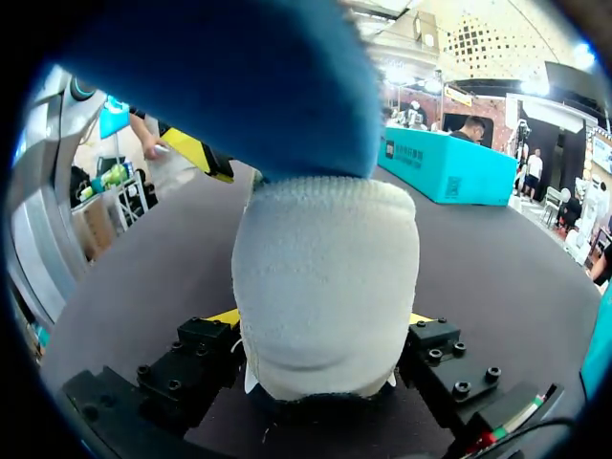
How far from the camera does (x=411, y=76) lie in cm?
404.5

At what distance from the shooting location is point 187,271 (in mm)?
188

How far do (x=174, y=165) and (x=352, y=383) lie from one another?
3.291 feet

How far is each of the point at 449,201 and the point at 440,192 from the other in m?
0.04

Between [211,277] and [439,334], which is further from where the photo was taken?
[211,277]

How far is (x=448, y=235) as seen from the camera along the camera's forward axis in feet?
0.83

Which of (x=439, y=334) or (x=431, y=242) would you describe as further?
(x=431, y=242)

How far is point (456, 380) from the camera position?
4.1 centimetres

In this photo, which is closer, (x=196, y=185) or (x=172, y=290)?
(x=172, y=290)

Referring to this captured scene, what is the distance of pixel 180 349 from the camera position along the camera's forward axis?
0.06 meters

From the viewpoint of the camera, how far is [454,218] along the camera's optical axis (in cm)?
30.2

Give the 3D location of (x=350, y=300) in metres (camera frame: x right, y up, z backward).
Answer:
(0.009, -0.018, -0.054)

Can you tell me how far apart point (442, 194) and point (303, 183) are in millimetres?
388

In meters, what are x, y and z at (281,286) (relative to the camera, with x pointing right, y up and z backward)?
(-0.011, -0.014, -0.054)

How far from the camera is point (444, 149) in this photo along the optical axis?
12.00 inches

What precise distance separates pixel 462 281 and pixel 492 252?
0.354ft

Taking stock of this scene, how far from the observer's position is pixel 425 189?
1.278ft

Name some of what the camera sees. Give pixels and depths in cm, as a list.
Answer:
- shoe (325,278): 5.3 cm
